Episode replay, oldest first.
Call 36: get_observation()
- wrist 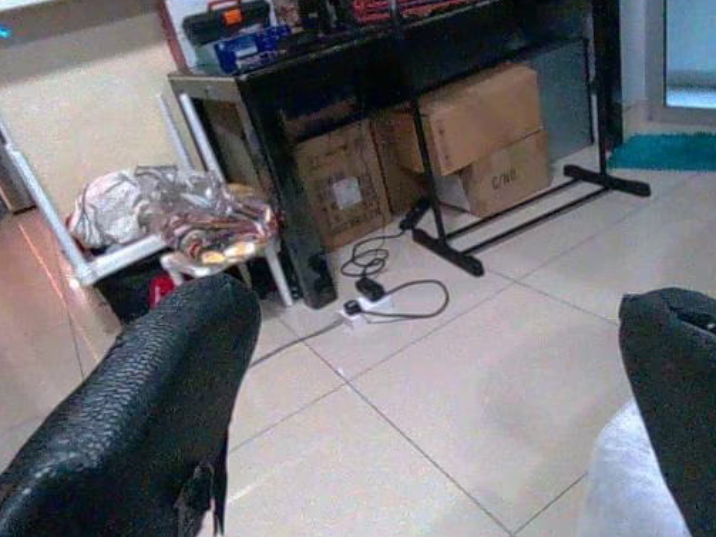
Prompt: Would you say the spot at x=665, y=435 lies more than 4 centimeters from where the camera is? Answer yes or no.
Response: Yes

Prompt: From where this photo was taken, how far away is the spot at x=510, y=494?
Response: Approximately 99 centimeters

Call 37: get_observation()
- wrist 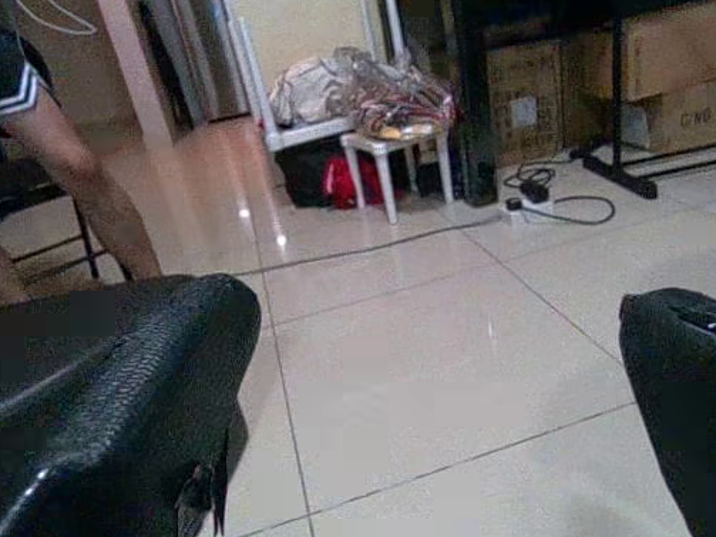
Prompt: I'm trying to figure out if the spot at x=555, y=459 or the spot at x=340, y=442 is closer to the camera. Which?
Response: The spot at x=555, y=459

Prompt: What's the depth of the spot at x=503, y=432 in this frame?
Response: Approximately 89 centimeters

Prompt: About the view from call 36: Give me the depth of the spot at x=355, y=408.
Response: Approximately 128 centimeters

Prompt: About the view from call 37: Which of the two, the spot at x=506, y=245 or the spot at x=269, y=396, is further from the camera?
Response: The spot at x=506, y=245

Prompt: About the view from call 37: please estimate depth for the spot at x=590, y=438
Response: Approximately 84 centimeters

